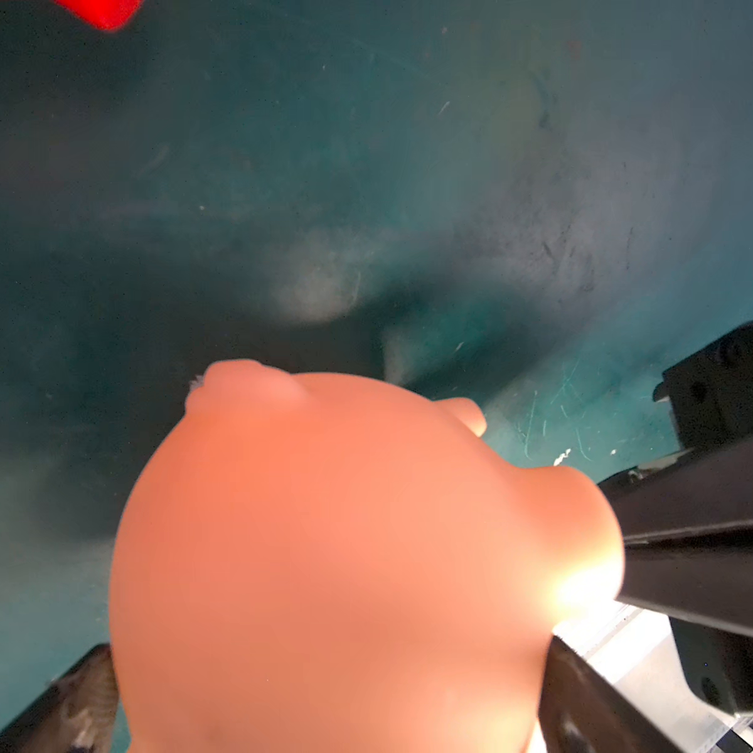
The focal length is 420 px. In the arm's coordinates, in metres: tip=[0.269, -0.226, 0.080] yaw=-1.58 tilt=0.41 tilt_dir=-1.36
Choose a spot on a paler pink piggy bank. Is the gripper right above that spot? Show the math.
Paler pink piggy bank: at (349, 571)
Spot straight below the gripper: (253, 473)
Offset right in the picture ≈ 0.000 m
Offset up in the picture ≈ 0.026 m (measured parallel to the ground, though from here the point appears below the landing spot)
Picture right, in the arm's axes = (cos(yaw), sin(yaw)) = (cos(-1.58), sin(-1.58)) = (-0.009, -1.000)
Picture up, in the arm's axes = (-sin(yaw), cos(yaw)) = (1.000, -0.009)
Move = offset right * picture right + offset up * picture up = 0.000 * (-0.009, -1.000) + 0.026 * (1.000, -0.009) = (0.026, 0.000) m
New position = tip + move = (0.269, -0.226) + (0.026, 0.000) = (0.295, -0.226) m
Length of the move = sqrt(0.026^2 + 0.000^2) = 0.026 m
Lined up (within 0.02 m)? 0.026 >= 0.02, so no
